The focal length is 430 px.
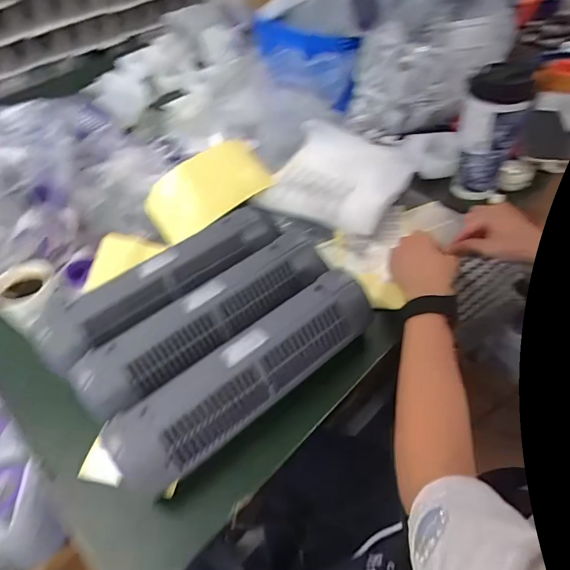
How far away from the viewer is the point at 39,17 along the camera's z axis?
1731 millimetres

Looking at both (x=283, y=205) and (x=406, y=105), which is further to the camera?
(x=406, y=105)

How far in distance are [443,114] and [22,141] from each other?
73.0 centimetres

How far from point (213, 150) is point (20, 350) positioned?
15.78 inches

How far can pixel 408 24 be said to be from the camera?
746mm

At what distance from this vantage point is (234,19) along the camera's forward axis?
1182mm

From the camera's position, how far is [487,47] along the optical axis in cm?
74.0

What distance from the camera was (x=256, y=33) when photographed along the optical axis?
1.04 metres

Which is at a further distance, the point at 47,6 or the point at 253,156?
the point at 47,6

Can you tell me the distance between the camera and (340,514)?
21.43 inches

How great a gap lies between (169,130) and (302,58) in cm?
30.2

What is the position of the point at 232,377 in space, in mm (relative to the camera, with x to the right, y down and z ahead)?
(-52, 91, 418)

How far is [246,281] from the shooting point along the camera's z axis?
501mm

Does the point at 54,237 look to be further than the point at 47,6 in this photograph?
No

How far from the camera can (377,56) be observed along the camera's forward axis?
0.77 metres

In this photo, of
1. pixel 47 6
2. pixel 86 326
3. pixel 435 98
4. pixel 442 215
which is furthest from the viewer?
pixel 47 6

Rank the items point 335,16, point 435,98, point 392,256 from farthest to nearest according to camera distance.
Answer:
point 335,16
point 435,98
point 392,256

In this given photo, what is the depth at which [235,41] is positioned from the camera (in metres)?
1.09

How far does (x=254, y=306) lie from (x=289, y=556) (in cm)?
30.8

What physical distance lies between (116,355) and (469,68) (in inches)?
29.10

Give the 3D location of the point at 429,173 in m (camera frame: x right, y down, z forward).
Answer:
(0.248, -0.191, 0.728)

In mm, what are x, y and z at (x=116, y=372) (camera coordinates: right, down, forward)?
(-172, 90, 437)
